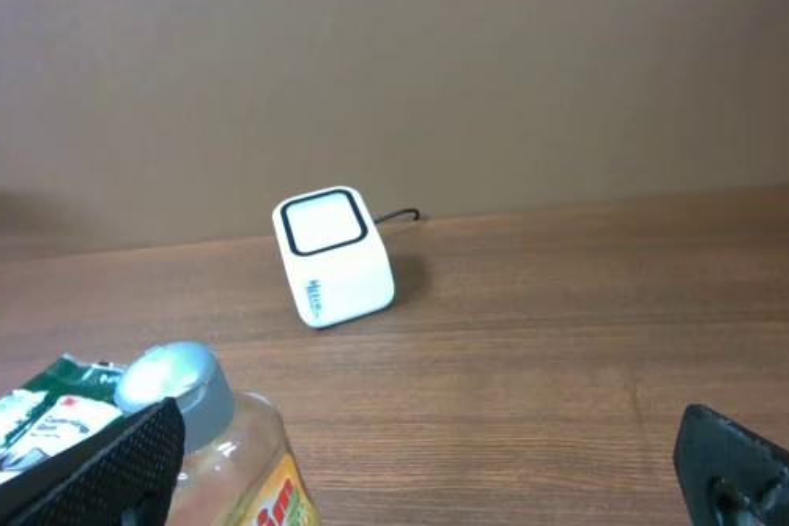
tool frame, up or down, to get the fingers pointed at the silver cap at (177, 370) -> In gripper coordinates, the vertical direction toward the silver cap at (177, 370) is down.
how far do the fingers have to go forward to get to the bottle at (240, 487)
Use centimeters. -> 5 centimeters in the pointing direction.
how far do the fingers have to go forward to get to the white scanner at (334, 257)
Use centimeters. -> 33 centimeters in the pointing direction.
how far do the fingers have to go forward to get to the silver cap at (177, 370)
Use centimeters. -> 6 centimeters in the pointing direction.
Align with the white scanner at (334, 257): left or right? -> Pretty sure it's left.
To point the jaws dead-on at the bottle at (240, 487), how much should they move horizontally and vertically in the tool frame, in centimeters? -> The alignment correction needed for the bottle at (240, 487) in the gripper frame is 6 centimeters to the left and 7 centimeters down.
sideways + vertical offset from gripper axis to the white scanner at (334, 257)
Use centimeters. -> You'd move 9 centimeters to the left and 13 centimeters down.
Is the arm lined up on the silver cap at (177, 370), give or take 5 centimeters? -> no
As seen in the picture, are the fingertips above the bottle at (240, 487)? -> Yes.
